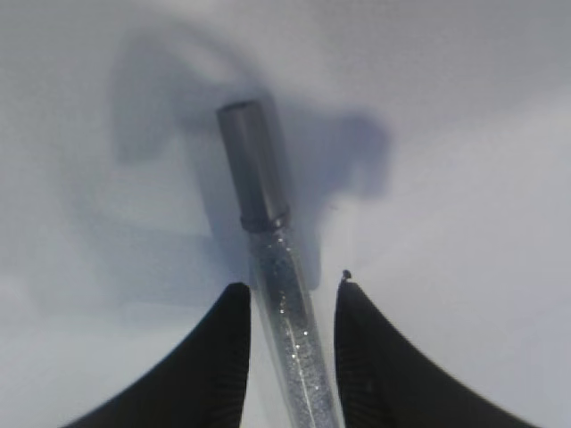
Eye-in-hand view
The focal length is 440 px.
**Question:** lateral offset of the glue at column 277, row 294 from the gripper fingers in metres? Format: JSON Count right as positive.
**Answer:** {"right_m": -0.005}

**Question:** Give the along-axis distance from the fingertip plane to the glue at column 277, row 294. [metres] Format: JSON
**Answer:** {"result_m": 0.009}

